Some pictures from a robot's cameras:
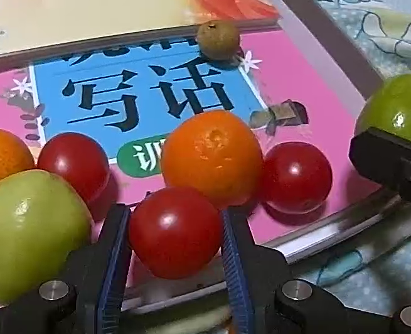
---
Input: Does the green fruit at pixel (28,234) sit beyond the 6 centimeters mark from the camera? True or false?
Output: true
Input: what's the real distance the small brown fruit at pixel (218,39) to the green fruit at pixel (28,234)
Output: 14.7 centimeters
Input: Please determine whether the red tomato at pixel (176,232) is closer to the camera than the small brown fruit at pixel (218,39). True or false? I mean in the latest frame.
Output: true
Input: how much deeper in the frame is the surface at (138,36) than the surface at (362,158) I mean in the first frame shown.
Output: Around 7.3 centimeters deeper.
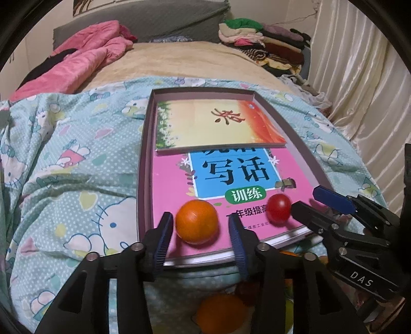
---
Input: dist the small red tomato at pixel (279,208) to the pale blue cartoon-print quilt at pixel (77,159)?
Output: It's about 26.2 centimeters.
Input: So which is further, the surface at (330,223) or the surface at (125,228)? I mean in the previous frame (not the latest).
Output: The more distant is the surface at (330,223).
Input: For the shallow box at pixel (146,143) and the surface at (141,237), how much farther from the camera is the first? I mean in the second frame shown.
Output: Something like 7.1 centimeters.
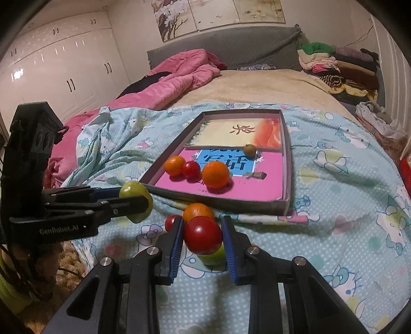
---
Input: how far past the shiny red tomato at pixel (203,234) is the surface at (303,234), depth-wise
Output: Looks like 5.1 centimeters.
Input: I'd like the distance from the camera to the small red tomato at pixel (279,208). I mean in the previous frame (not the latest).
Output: Close to 14.2 centimeters.
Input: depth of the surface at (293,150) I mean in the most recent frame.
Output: Close to 26.1 centimeters.
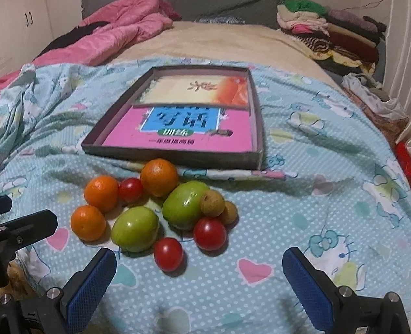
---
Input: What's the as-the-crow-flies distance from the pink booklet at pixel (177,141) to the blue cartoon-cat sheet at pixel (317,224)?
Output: It comes to 20.1 centimeters.
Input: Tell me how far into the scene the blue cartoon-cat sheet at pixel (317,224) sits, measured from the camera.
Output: The depth is 18.6 centimeters.
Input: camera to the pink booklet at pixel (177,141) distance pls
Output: Its depth is about 26.4 centimeters.
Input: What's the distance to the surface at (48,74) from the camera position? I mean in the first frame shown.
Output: About 18.6 centimeters from the camera.
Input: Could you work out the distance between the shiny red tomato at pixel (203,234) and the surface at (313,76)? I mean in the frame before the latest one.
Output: I get 167.8 centimeters.
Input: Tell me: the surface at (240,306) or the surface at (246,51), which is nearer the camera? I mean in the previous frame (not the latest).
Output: It looks like the surface at (240,306) is nearer.
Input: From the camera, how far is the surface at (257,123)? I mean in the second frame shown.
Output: Somewhere near 25.5 centimeters.
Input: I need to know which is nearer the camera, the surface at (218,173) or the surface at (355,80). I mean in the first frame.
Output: I'd say the surface at (218,173).
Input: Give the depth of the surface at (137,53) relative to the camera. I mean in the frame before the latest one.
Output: I'd estimate 185.2 centimeters.
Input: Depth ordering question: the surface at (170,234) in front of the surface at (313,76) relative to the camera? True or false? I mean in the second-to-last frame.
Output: true
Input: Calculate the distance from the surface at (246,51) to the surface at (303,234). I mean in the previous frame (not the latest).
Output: That's roughly 207.3 centimeters.
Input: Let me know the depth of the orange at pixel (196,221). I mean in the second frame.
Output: Approximately 11.3 centimeters.
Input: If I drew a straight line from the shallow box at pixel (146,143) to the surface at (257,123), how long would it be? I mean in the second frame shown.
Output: I get 18.6 centimeters.
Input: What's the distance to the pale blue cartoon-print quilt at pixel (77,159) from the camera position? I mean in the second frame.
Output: Maybe 17.3 centimeters.
